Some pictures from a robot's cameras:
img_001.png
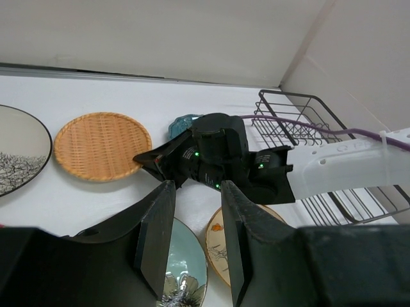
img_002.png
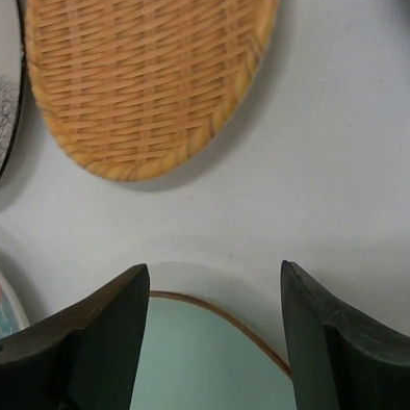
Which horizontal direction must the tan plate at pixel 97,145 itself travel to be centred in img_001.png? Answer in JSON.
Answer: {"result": "right"}
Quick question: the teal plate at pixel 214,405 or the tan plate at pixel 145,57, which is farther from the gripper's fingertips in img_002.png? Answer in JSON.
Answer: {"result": "tan plate"}
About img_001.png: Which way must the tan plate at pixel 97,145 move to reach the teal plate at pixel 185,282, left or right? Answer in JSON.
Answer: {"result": "right"}
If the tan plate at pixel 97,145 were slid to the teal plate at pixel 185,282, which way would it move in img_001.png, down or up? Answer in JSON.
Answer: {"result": "down"}
